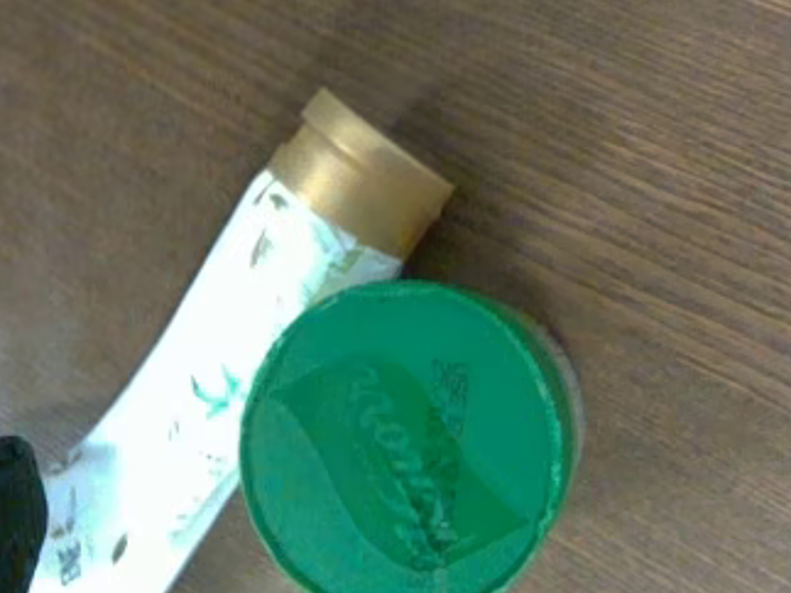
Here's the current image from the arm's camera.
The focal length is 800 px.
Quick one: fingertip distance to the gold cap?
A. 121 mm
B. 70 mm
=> A
